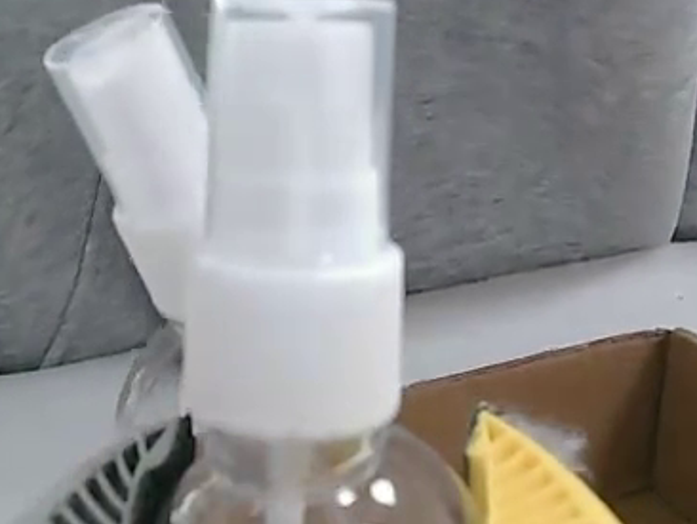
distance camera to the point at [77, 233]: 13.6 in.
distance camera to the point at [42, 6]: 11.4 in.
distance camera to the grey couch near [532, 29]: 13.9 in.
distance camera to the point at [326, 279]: 3.4 in.
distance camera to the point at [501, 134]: 14.9 in.
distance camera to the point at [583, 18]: 13.9 in.
